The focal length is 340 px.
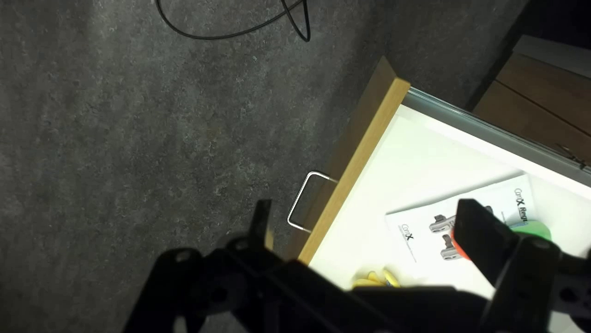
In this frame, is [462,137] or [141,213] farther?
[141,213]

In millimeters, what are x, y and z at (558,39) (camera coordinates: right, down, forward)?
(589, -288, 763)

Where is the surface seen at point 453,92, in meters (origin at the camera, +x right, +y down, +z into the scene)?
(0.523, -0.249, 1.136)

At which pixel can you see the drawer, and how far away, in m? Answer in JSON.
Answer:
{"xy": [356, 169], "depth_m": 0.401}

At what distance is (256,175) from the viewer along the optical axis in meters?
1.414

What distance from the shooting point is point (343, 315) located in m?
0.076

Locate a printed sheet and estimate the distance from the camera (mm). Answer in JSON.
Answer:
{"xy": [427, 217], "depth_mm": 541}

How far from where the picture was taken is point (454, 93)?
113.7cm

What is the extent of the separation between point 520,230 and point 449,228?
3.92 inches

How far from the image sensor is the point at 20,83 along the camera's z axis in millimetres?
1429

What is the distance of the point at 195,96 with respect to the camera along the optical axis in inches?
51.43

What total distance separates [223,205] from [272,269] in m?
1.468

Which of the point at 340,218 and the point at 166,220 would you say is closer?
the point at 340,218

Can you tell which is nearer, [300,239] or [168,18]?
[300,239]

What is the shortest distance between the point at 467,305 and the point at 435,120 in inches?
13.00

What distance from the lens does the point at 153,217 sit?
1.638 m

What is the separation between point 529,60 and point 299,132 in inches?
29.06

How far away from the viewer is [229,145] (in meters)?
1.374

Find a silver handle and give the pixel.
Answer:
[298, 197]

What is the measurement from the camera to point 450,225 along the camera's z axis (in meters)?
0.540
